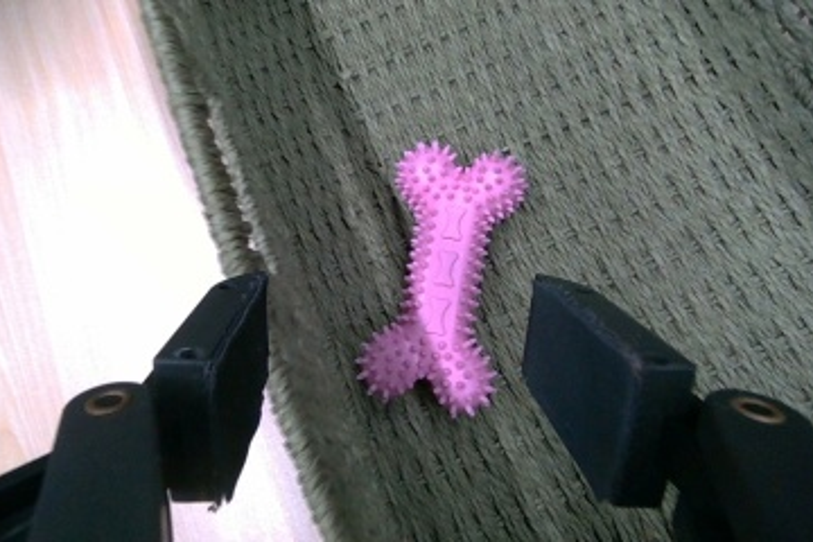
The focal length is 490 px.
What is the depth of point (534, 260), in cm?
23.2
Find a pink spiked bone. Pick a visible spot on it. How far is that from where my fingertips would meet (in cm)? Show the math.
Where the fingertips would meet: pixel (388, 299), depth ≈ 11.2 cm
Pink spiked bone: pixel (461, 197), depth ≈ 21.3 cm
Ahead = object depth - fingertip depth = 21.3 - 11.2 = 10.1 cm
Right of the fingertips ≈ 4.0 cm
Down from the fingertips ≈ -3.8 cm
Total distance = √(ahead² + right² + down²) = √(10.1² + 4.0² + (-3.8)²) = 11.5 cm
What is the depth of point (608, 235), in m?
0.228
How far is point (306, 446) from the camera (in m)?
0.126
